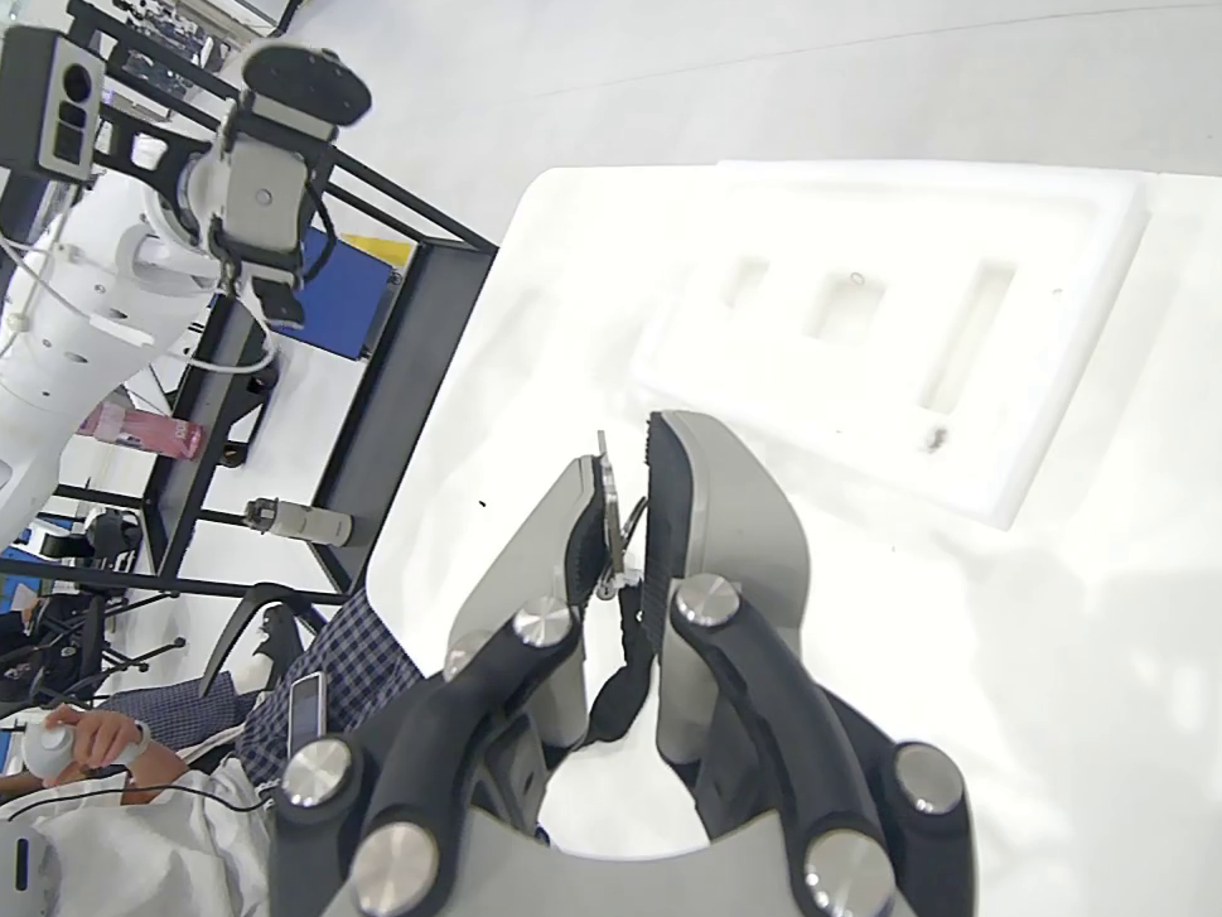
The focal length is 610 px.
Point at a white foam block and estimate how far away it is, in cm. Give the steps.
Pixel: (902, 322)
Edge pixels: (825, 457), (939, 163)
Size in pixels = √((939 - 825)² + (457 - 163)²) = 315 px
Actual size ≈ 20.9 cm
Depth = focal length × actual size / size in pixels = 610 × 20.9 / 315 = 40.5 cm
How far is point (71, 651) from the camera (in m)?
2.96
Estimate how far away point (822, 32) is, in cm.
130.1
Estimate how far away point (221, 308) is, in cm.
117.8
